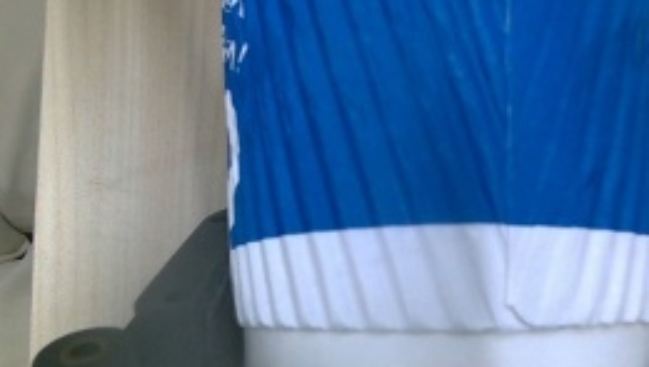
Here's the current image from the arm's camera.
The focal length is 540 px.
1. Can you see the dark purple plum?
No.
2. how far is the surface at 143,173 from the cup at 450,96 in real life
Use inches. Round it. If something is missing from the image, reply None.
6 in or so.
3. How far back from the lens is the surface at 220,263? Use inches. Round it.
It's 3 in away.
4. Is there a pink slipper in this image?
No.
